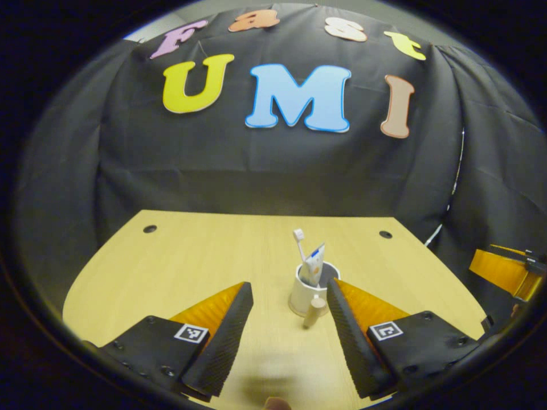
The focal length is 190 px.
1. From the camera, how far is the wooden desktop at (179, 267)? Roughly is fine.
It's about 0.44 meters away.
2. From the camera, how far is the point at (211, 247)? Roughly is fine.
It's about 0.54 meters away.
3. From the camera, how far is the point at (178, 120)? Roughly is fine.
It's about 0.56 meters away.
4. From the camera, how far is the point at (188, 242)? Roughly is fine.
It's about 0.55 meters away.
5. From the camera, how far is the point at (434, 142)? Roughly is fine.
It's about 0.54 meters away.
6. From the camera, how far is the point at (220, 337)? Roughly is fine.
It's about 0.06 meters away.
